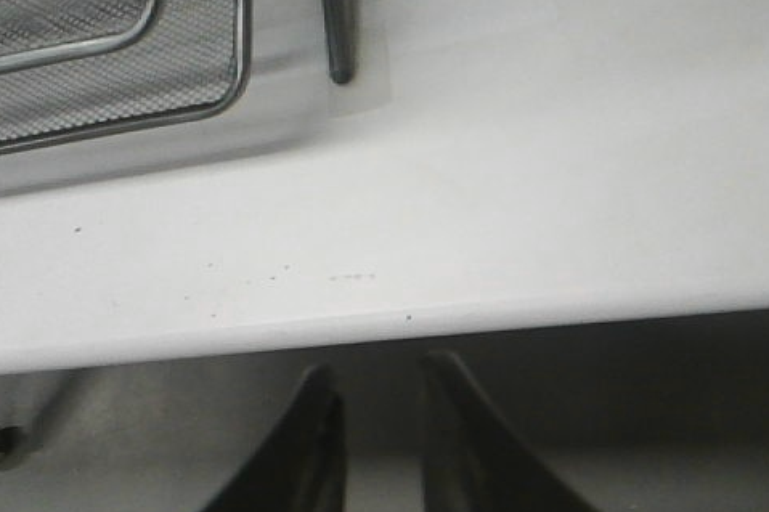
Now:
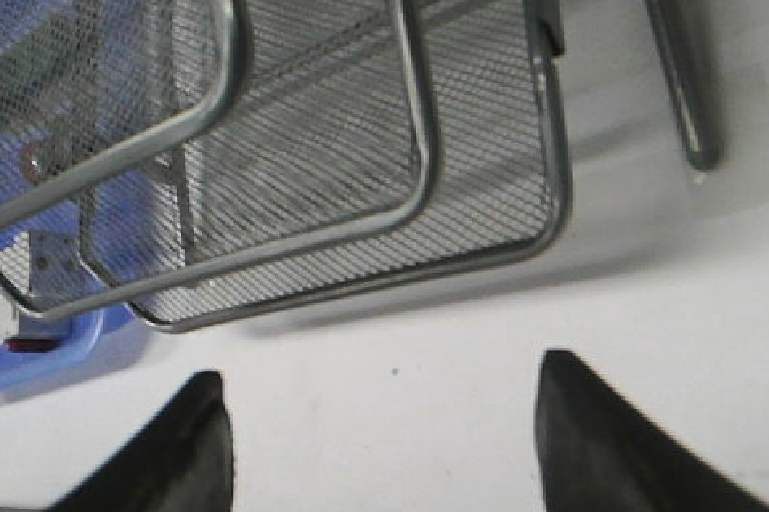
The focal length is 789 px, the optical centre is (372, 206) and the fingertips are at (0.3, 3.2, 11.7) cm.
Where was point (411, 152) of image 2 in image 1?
out of view
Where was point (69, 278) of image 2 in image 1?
out of view
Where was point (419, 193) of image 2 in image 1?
[144, 20]
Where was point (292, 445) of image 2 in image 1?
out of view
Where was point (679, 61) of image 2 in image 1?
[335, 9]
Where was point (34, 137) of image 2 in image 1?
out of view
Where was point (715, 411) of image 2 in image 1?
[323, 240]
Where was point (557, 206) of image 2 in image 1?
[238, 76]
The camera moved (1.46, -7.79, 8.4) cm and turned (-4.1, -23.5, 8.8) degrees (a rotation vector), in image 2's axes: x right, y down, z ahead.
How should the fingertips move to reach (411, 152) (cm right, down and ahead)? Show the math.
Same point in image 1: out of view, so can't triangulate
Estimated depth ≈ 18.8 cm
Right of the camera = (x - centre x) * depth / focal length = (411 - 372) * 18.8 / 789 = 0.9 cm
Down from the camera = (y - centre y) * depth / focal length = (152 - 206) * 18.8 / 789 = -1.3 cm
From the fingertips = (right, down, depth) - fingertips = (0.9, -1.3, 18.8) - (0.3, 3.2, 11.7) = (0.6, -4.5, 7.1) cm
Between the fingers? no
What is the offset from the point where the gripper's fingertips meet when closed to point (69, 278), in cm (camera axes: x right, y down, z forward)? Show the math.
Same point in image 1: out of view, so can't triangulate
Estimated depth ≈ 33.3 cm
Right of the camera = (x - centre x) * depth / focal length = (69 - 372) * 33.3 / 789 = -12.8 cm
Down from the camera = (y - centre y) * depth / focal length = (278 - 206) * 33.3 / 789 = 3.0 cm
From the fingertips = (right, down, depth) - fingertips = (-12.8, 3.0, 33.3) - (0.3, 3.2, 11.7) = (-13.1, -0.2, 21.6) cm
Between the fingers? no
